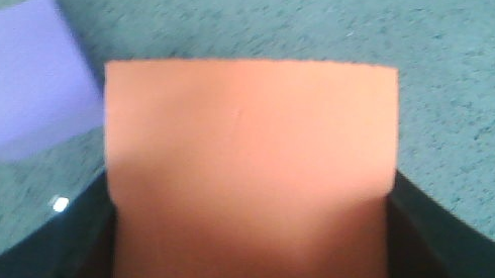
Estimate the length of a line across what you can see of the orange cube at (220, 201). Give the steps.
Physical size ~ 5.2 cm
Opposite edges: (113, 201), (385, 201)
Size in pixels = 385 - 113 = 272 px
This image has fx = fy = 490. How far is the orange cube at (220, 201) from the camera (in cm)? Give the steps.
Distance from the camera = focal length * physical size / size in pixels = 490 * 5.2 / 272 = 9.4 cm
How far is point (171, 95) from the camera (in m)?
0.094
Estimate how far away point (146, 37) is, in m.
0.304
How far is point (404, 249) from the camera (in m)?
0.088
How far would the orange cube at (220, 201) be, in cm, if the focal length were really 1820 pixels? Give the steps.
Distance from the camera = focal length * physical size / size in pixels = 1820 * 5.2 / 272 = 34.8 cm
